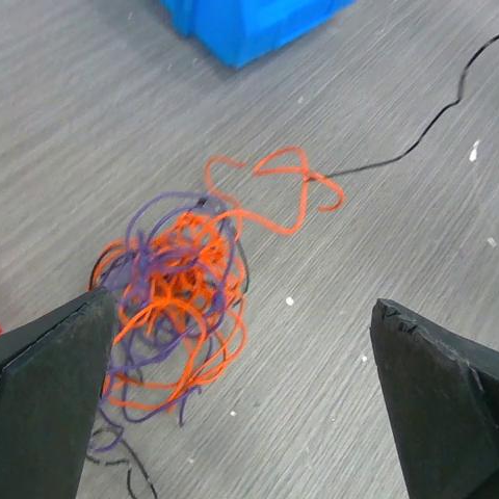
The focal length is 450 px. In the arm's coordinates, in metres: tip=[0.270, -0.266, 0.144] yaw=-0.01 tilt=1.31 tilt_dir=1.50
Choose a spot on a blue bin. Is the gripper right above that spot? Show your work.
Blue bin: pixel (243, 28)
Spot straight below the gripper: (195, 373)
Gap right in the picture ≈ 0.014 m
Gap up in the picture ≈ 0.221 m
Picture right, in the arm's axes = (cos(yaw), sin(yaw)) = (cos(-0.01), sin(-0.01)) = (1.000, -0.010)
Picture up, in the arm's axes = (-sin(yaw), cos(yaw)) = (0.010, 1.000)
Move = gap right × picture right + gap up × picture up = 0.014 × (1.000, -0.010) + 0.221 × (0.010, 1.000) = (0.016, 0.221) m
Target = tip + move = (0.270, -0.266) + (0.016, 0.221) = (0.286, -0.045) m
Length of the move = √(0.016² + 0.221²) = 0.222 m
Lined up (within 0.02 m)? 0.222 ≥ 0.02, so no
